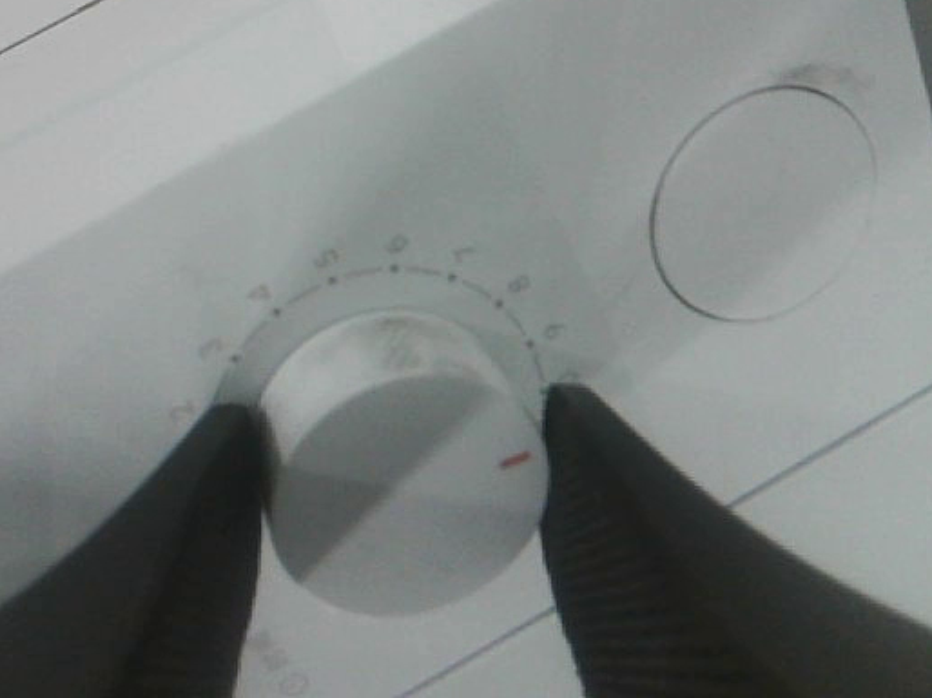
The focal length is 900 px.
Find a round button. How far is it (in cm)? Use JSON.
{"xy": [408, 452], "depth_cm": 10.9}
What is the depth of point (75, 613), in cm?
7.4
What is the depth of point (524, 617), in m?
0.141
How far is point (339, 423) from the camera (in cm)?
10.7
